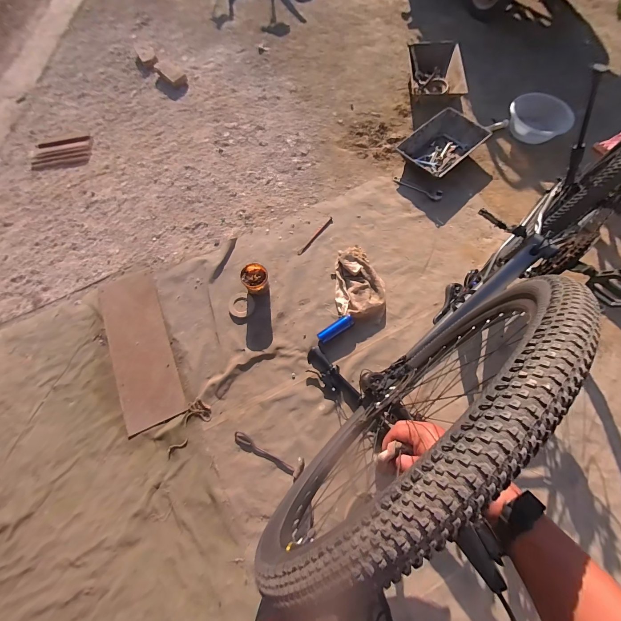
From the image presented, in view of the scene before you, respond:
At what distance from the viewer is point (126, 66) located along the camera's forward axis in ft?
5.715

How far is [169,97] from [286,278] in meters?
1.458

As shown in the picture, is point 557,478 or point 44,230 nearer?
point 557,478

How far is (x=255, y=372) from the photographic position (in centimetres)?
121.0

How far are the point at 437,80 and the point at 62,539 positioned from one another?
2.931 m

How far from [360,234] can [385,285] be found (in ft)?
1.048

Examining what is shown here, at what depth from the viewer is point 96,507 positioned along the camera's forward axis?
40.80 inches

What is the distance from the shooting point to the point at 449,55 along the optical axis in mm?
1754

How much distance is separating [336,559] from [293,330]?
3.505ft

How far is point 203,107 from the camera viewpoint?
1.729 meters

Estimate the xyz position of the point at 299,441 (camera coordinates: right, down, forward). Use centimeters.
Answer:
(-4.6, 52.9, 109.8)

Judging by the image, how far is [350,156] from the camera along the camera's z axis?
163.8 centimetres

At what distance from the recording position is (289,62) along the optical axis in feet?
6.040

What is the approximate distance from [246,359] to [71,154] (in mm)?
1585

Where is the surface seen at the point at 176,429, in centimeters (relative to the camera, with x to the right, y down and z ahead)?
(-55.4, 49.0, 112.8)

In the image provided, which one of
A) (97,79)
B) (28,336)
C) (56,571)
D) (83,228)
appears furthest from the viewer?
(97,79)

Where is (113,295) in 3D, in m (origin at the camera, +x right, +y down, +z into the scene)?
(-0.960, -0.073, 1.329)

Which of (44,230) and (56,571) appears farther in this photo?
(44,230)

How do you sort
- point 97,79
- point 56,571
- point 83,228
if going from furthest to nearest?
point 97,79 > point 83,228 > point 56,571

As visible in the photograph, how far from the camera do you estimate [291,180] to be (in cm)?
156.7

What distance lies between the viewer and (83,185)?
1.488 metres

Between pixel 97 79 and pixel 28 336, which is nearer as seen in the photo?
pixel 28 336

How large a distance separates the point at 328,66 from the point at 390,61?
419 millimetres
